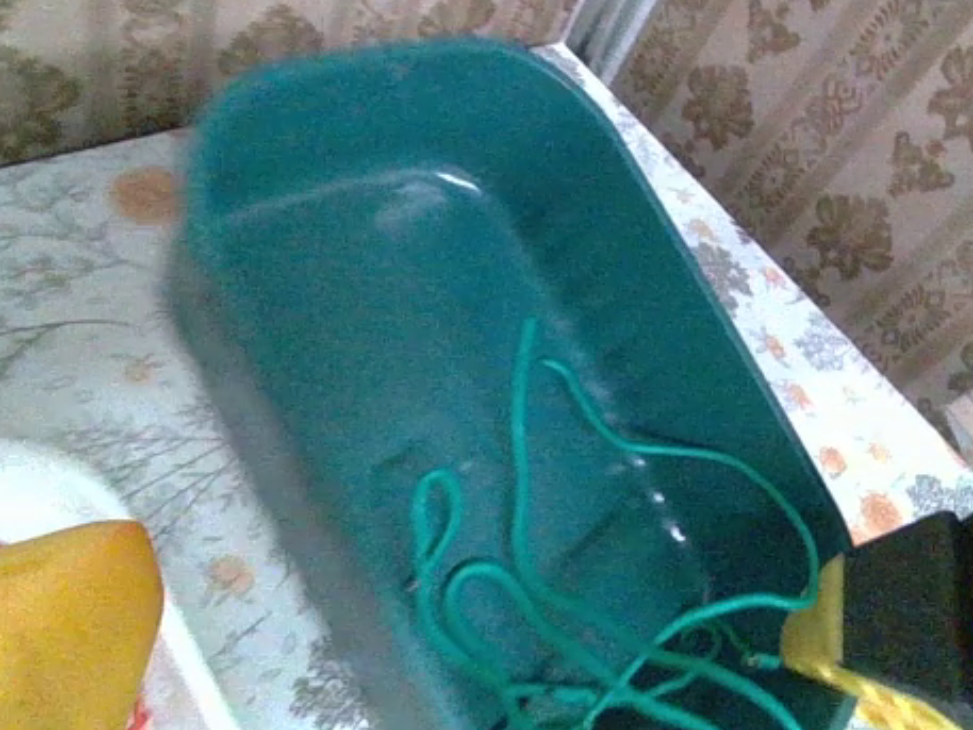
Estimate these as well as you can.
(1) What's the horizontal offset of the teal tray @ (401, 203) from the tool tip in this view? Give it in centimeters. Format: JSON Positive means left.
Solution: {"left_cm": 6.1}
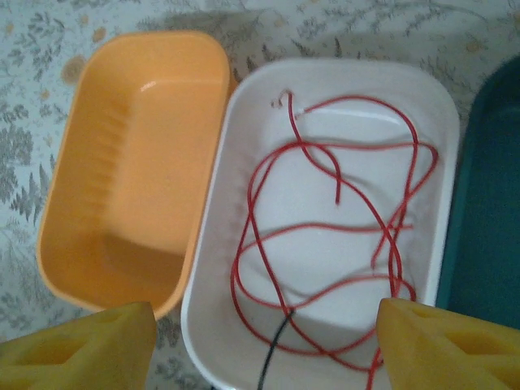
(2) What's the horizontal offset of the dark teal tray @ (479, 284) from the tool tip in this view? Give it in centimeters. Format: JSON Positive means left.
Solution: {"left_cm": -16.1}
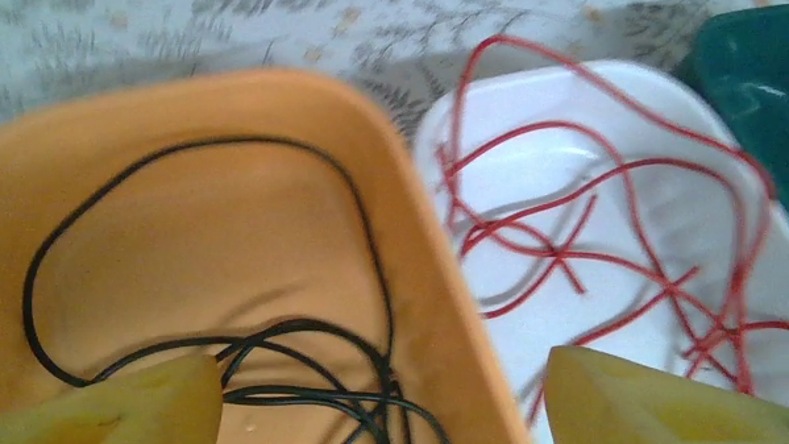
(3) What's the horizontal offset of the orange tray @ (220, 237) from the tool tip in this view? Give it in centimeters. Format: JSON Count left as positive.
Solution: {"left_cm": 7.2}
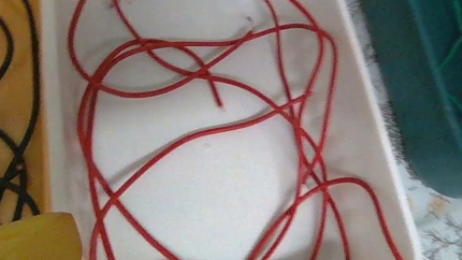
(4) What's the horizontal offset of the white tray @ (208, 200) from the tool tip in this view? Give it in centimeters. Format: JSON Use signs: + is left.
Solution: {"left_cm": 4.3}
